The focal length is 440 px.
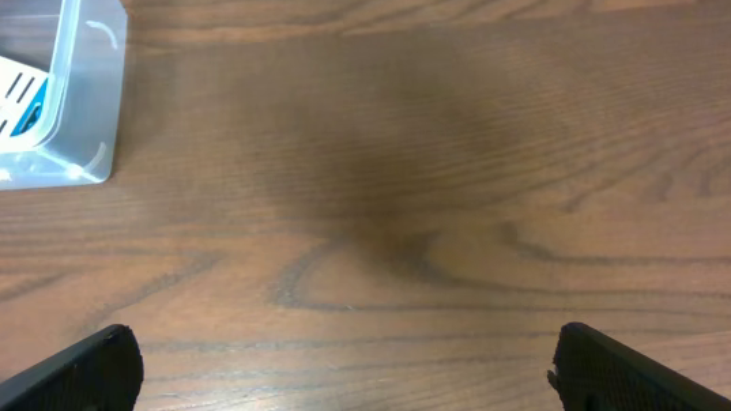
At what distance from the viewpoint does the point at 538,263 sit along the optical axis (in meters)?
0.326

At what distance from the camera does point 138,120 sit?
34.1 centimetres

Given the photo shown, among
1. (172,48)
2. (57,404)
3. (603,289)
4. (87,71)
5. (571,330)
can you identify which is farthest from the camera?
(172,48)

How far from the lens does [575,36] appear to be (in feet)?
1.265

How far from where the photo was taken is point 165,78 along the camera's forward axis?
353 mm

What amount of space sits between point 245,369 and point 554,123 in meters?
0.298

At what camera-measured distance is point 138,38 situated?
363 millimetres

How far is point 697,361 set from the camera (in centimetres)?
31.3

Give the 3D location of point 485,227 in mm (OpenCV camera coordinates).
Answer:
(88, 16, 332)

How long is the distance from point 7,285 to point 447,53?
380 mm

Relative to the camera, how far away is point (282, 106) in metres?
0.351

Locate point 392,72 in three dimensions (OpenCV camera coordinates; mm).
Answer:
(22, -110, 366)

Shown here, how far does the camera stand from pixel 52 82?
0.247 meters

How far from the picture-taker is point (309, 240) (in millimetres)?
321

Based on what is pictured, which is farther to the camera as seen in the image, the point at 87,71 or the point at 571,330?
the point at 87,71

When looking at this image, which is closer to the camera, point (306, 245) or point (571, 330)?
point (571, 330)

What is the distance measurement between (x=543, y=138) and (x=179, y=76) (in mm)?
300

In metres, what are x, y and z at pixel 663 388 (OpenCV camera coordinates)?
(0.044, 0.027, 0.068)

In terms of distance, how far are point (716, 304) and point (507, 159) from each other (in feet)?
0.574

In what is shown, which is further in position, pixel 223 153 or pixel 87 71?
pixel 223 153

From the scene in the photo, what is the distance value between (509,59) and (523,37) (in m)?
0.026

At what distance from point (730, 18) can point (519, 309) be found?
326 mm

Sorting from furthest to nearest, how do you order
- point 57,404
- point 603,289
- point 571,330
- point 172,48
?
point 172,48, point 603,289, point 571,330, point 57,404
